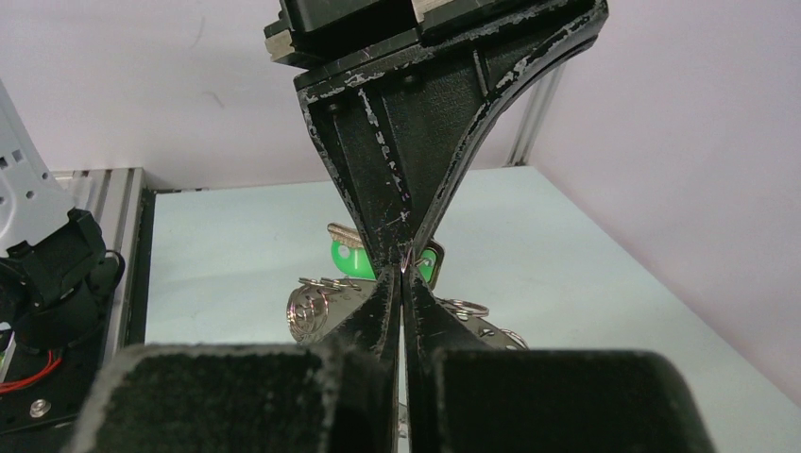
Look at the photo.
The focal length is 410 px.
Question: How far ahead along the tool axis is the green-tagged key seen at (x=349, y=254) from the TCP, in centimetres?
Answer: 2.0 cm.

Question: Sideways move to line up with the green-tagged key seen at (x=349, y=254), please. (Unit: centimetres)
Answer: Left 2.3 cm.

